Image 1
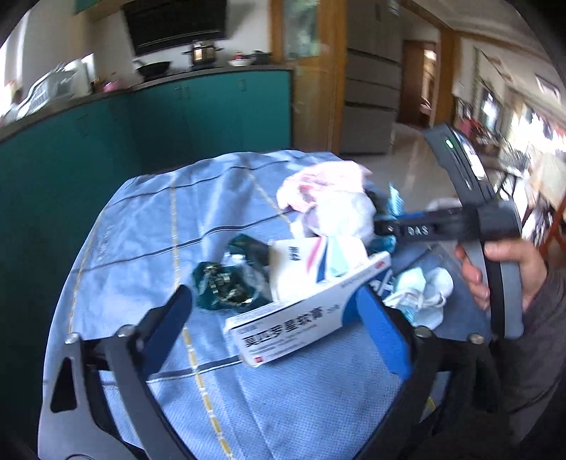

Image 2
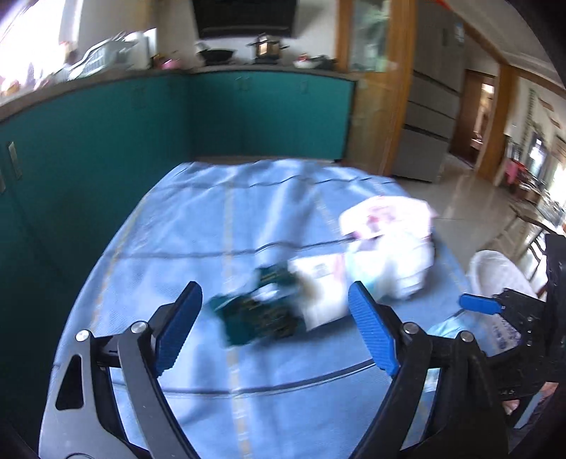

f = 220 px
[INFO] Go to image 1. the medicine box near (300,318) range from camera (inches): 6
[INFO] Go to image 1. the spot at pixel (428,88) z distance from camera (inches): 121
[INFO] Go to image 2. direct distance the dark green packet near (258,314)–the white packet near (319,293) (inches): 2
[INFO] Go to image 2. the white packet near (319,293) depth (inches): 7
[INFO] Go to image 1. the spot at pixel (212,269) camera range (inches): 7
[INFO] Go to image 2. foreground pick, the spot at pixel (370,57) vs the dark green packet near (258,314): dark green packet near (258,314)
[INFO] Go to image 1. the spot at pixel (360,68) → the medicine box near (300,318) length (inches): 75
